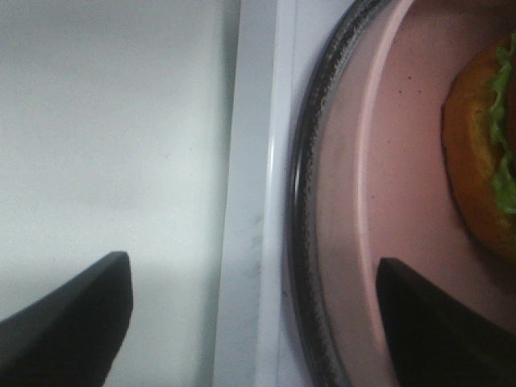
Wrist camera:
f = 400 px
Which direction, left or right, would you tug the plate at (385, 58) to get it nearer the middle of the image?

left

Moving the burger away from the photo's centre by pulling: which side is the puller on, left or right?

right

